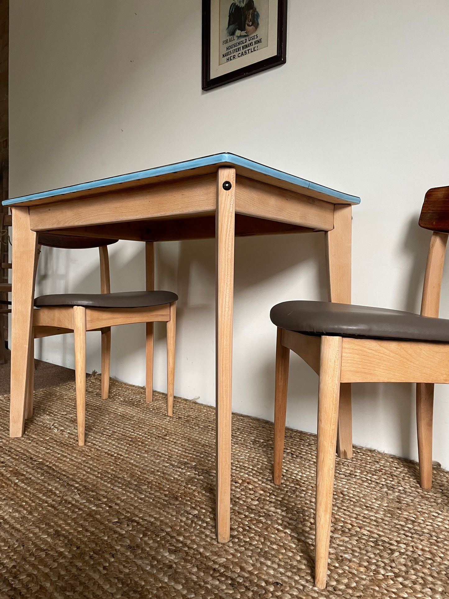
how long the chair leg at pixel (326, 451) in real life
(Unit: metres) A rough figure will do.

0.5 meters.

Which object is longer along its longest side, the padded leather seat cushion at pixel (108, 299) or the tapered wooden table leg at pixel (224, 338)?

The tapered wooden table leg.

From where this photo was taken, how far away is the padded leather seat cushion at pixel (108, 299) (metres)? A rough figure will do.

1.8 meters.

